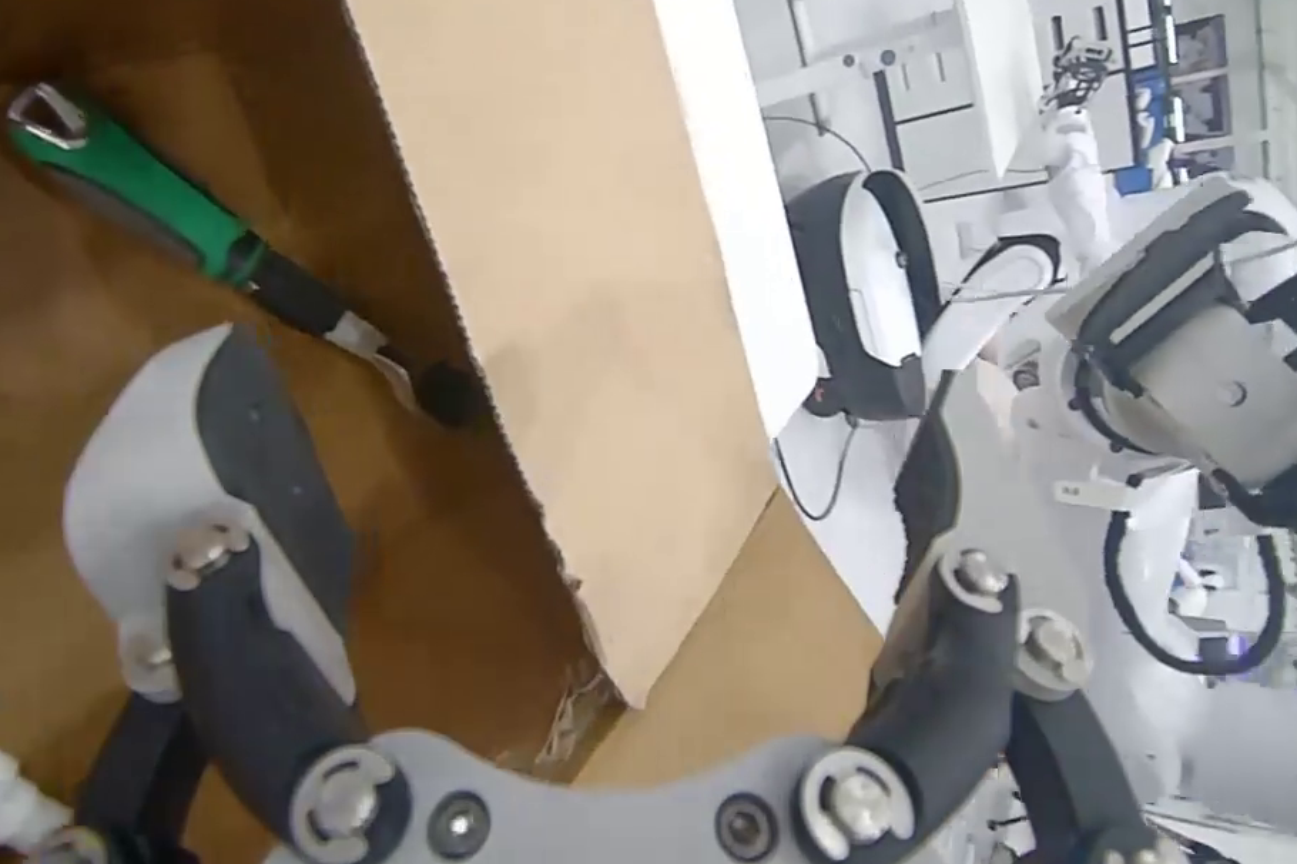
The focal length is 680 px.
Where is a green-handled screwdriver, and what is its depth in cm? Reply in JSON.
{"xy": [57, 129], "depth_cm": 21.4}
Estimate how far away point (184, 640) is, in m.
0.070
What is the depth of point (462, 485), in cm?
33.4
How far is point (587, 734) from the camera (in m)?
0.186
